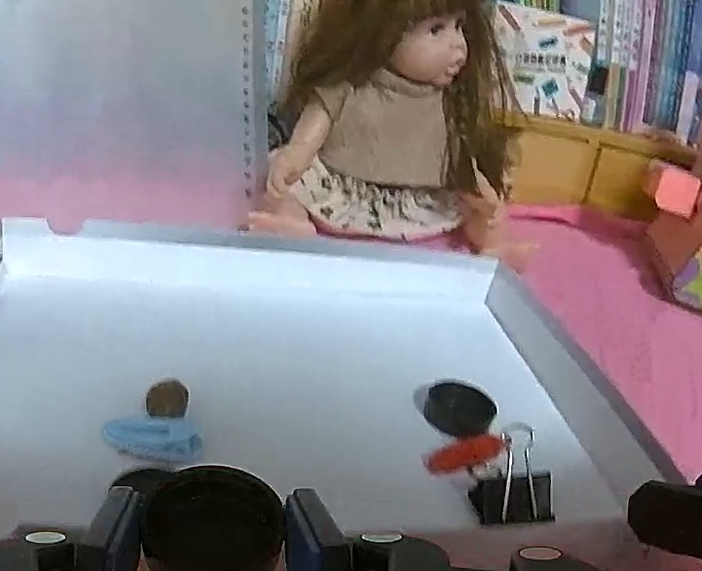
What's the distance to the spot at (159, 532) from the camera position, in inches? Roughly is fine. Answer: around 6 inches
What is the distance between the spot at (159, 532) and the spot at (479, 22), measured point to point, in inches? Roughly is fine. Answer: around 18 inches
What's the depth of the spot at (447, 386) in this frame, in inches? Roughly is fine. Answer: around 14 inches
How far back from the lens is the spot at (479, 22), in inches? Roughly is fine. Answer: around 20 inches
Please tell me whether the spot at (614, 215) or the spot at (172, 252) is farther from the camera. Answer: the spot at (614, 215)
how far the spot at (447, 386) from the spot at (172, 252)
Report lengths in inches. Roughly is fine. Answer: around 7 inches
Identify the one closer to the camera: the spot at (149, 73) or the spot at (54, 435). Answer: the spot at (54, 435)
